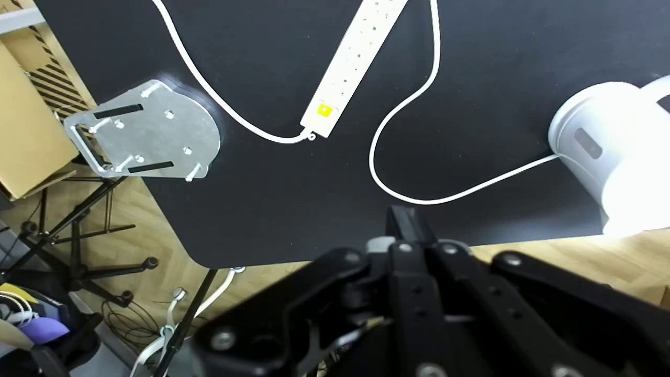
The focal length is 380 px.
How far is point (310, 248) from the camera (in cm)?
82.7
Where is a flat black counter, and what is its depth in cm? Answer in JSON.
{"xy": [272, 210], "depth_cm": 77.5}
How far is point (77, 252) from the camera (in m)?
2.002
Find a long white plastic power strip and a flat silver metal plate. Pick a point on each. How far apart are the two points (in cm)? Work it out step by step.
Long white plastic power strip: pixel (354, 63), depth: about 56.2 cm
Flat silver metal plate: pixel (152, 134), depth: about 68.8 cm
Difference in the image plane: about 36.5 cm
Depth difference = 68.8 - 56.2 = 12.6 cm
Straight-line distance = sqrt(difference in the image plane^2 + depth difference^2) = sqrt(36.5^2 + 12.6^2) = 38.6 cm
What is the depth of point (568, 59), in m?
0.547
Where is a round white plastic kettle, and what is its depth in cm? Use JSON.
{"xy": [621, 142], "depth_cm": 45.8}
